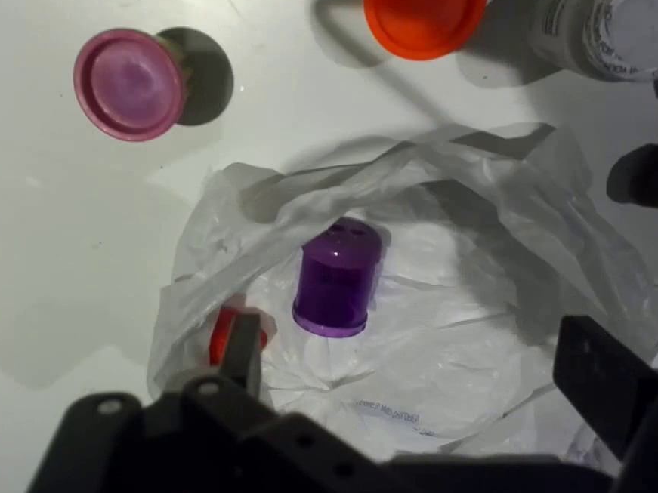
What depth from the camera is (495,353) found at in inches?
14.35

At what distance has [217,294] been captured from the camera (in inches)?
10.27

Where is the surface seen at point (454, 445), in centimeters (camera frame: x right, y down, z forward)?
(8.8, 14.1, 39.3)

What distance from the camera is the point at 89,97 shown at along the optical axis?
0.836 feet

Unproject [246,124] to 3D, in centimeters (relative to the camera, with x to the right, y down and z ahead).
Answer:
(-4.6, -6.9, 31.1)

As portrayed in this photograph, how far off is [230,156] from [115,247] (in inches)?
3.86

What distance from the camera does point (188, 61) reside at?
294 mm

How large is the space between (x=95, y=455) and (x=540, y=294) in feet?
0.975

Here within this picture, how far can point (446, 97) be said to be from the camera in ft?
0.990

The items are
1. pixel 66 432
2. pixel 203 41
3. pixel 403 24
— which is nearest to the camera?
pixel 66 432

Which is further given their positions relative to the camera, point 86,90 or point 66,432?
point 86,90

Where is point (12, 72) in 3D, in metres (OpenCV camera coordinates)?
(-0.176, -0.097, 0.303)

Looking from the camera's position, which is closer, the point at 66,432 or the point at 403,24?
the point at 66,432

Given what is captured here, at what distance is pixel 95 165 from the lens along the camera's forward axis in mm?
324

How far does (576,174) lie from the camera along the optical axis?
0.289 metres

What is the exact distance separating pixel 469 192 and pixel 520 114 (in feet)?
0.160

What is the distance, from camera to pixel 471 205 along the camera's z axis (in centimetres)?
32.2

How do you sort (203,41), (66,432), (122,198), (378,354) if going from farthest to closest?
(378,354) > (122,198) > (203,41) > (66,432)

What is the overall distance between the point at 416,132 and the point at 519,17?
0.244 feet

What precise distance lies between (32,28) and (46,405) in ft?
0.877

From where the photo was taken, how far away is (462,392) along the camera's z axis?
0.380 meters

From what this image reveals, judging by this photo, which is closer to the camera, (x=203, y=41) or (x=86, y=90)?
(x=86, y=90)
